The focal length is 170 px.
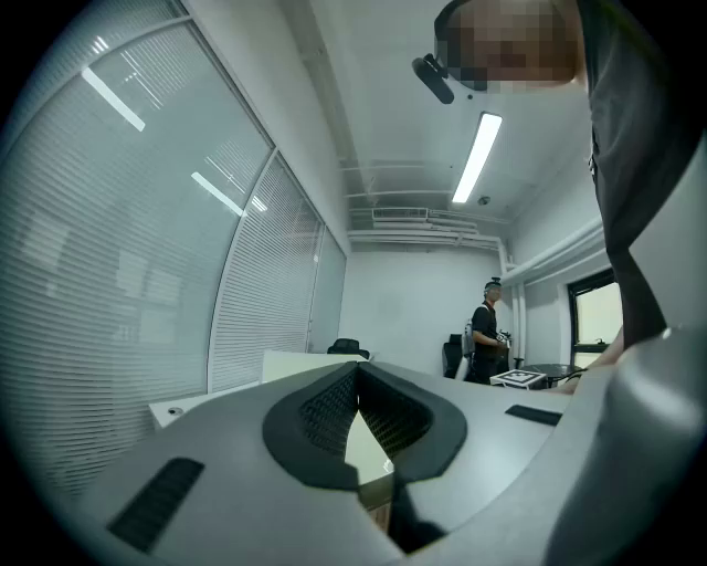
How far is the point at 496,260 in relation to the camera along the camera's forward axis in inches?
104.53

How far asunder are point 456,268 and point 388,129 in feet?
7.948

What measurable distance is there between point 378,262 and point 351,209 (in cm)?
103.6

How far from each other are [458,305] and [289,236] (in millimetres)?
2744

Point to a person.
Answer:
(487, 331)

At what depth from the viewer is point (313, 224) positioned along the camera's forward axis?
167.8 cm

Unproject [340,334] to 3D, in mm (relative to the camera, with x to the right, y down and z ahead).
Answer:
(-211, 840, 2598)

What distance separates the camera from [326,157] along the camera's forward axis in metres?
1.729

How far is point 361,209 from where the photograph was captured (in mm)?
2691

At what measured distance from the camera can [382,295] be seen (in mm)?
2727

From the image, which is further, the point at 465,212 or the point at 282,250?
the point at 465,212

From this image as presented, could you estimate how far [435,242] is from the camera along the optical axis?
100.53 inches

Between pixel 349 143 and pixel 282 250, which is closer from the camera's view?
pixel 282 250

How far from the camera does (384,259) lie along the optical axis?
2917mm

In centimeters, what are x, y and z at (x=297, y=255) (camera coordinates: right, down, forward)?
(-50.3, -23.5, 143.9)

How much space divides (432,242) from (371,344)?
1.949 m

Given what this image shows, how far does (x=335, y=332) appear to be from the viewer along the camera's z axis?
7.977 ft
